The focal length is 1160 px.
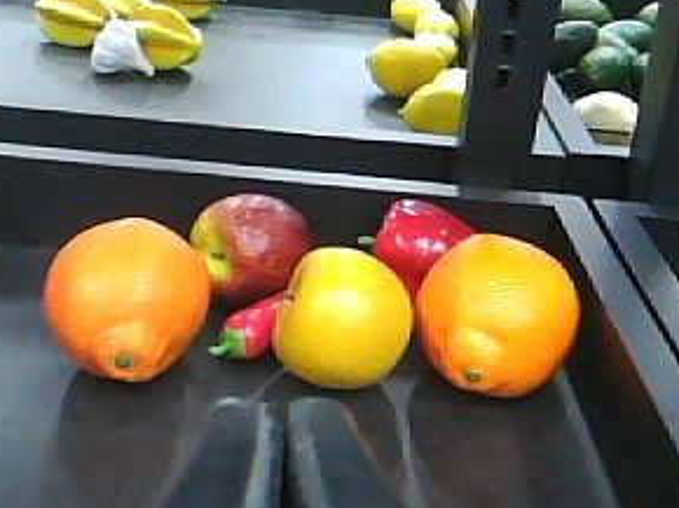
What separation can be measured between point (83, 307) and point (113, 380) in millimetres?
60

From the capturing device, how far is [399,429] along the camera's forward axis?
0.666m

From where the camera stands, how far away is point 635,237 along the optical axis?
793 mm

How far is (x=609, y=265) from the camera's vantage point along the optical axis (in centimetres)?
74.3

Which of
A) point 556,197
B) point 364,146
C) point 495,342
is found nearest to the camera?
point 495,342

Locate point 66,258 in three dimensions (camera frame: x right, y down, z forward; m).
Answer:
(-0.159, 0.003, 0.668)

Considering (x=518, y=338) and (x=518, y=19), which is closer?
(x=518, y=338)

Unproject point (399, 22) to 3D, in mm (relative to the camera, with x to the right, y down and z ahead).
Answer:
(77, -302, 1499)

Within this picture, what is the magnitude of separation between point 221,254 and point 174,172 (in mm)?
94

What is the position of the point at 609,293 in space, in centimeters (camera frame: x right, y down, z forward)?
(16.1, 2.4, 70.5)

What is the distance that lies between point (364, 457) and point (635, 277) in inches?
26.07

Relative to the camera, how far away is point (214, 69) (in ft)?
4.247

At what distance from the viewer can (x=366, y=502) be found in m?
0.096

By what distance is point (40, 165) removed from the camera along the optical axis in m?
0.809

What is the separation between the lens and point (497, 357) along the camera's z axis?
2.202 feet

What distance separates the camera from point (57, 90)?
1167 millimetres

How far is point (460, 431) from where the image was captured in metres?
0.673

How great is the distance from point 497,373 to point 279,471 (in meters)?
0.583

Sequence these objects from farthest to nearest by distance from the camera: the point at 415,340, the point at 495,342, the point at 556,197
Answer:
the point at 556,197, the point at 415,340, the point at 495,342

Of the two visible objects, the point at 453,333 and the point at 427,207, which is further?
the point at 427,207

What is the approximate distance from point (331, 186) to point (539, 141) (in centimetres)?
21.2

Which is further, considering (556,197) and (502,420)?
(556,197)

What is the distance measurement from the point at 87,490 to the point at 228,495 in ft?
1.692
